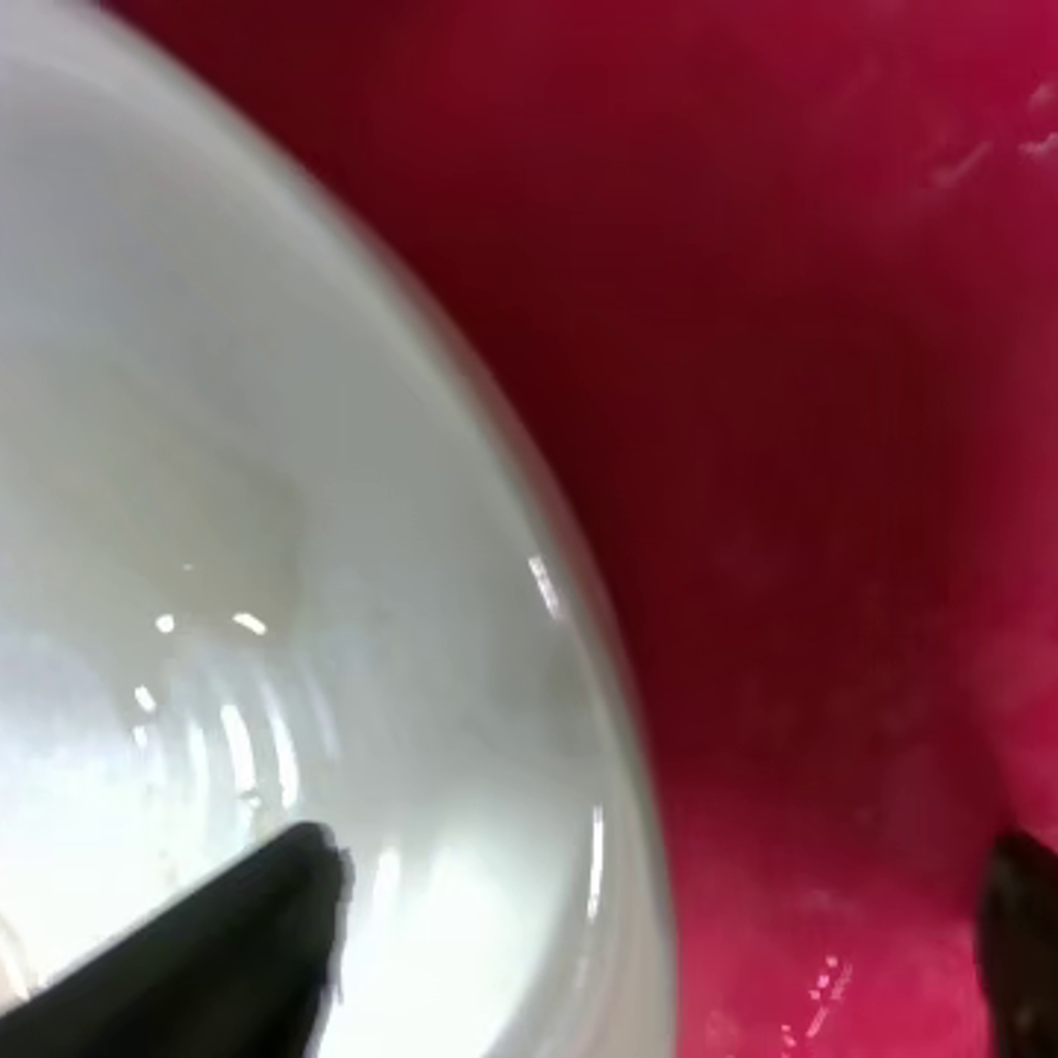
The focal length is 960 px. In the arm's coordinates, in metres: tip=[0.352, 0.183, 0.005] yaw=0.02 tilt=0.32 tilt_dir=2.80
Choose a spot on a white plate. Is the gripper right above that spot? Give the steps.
White plate: pixel (157, 606)
Going straight down, the gripper lands at: (689, 803)
Error right in the image ≈ -0.064 m
Error up in the image ≈ 0.018 m
Image right, in the arm's axes = (cos(yaw), sin(yaw)) = (cos(0.02), sin(0.02)) = (1.000, 0.020)
Image up, in the arm's axes = (-sin(yaw), cos(yaw)) = (-0.020, 1.000)
Move = error right × image right + error up × image up = -0.064 × (1.000, 0.020) + 0.018 × (-0.020, 1.000) = (-0.064, 0.017) m
Target = tip + move = (0.352, 0.183) + (-0.064, 0.017) = (0.288, 0.200) m
Distance to move = √((-0.064)² + 0.017²) = 0.066 m
Lined up (within 0.02 m)? 0.066 ≥ 0.02, so no
